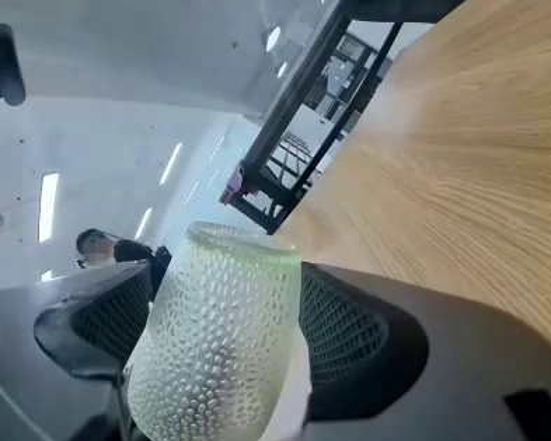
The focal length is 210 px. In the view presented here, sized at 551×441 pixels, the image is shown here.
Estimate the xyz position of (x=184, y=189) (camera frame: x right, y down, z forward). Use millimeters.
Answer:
(-2516, -791, 5484)

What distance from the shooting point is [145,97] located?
54.00 inches

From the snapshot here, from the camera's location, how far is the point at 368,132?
0.49 metres

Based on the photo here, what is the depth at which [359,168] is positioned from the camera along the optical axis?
0.44m

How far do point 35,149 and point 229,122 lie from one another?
4.18 metres

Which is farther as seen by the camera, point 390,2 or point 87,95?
point 87,95

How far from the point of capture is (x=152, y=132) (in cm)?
356.6

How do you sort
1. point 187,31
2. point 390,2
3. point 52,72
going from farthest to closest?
point 187,31 > point 52,72 > point 390,2

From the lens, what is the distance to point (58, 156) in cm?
193.9

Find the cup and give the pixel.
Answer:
(209, 357)

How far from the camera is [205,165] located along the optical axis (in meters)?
5.28

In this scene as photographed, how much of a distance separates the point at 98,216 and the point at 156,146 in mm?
2085

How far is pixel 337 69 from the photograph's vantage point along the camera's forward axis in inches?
204.51

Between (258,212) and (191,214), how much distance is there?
210.75 inches

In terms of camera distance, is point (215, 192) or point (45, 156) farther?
point (215, 192)

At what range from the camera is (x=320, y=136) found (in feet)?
18.25

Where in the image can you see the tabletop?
(504, 161)

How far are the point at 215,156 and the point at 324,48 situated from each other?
4989mm

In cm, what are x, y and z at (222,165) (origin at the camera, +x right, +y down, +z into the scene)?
(-135.7, -139.0, 521.3)
